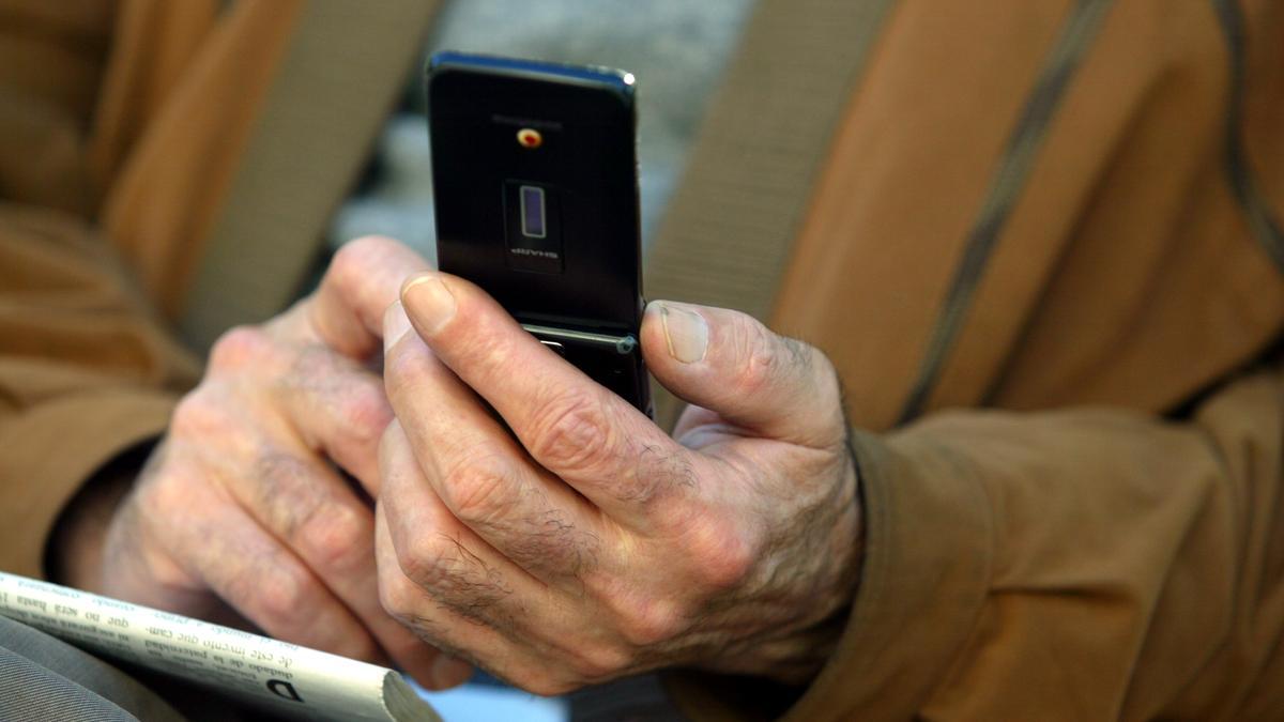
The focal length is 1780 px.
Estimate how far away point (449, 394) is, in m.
0.451
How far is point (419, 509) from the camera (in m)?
0.462
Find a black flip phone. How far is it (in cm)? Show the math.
Pixel: (544, 202)
Opposite edges: (484, 56), (648, 413)
Span in the image = √((648 − 484)² + (413 − 56)²) = 393 px
True span ≈ 9.4 cm
Distance from the camera = focal length × true span ÷ span in the image = 1780 × 9.4 ÷ 393 = 42.6 cm
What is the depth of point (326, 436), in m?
0.536
